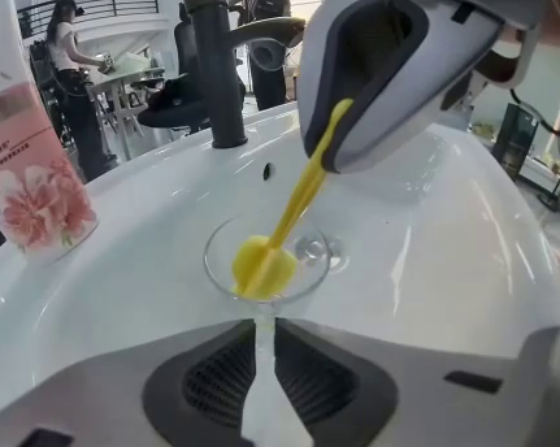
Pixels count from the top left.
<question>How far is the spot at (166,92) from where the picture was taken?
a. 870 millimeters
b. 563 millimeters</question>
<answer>a</answer>
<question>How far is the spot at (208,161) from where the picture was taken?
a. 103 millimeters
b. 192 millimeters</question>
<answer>b</answer>
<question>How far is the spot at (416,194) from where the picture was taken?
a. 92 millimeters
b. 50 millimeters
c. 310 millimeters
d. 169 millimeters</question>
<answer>c</answer>
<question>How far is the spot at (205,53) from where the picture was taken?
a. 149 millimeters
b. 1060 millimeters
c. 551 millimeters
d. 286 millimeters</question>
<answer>a</answer>
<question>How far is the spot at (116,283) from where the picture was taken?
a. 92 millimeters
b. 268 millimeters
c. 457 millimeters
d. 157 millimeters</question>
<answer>a</answer>
